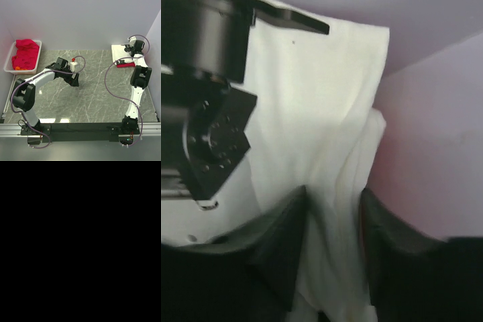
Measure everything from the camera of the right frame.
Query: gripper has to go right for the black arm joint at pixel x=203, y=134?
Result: No
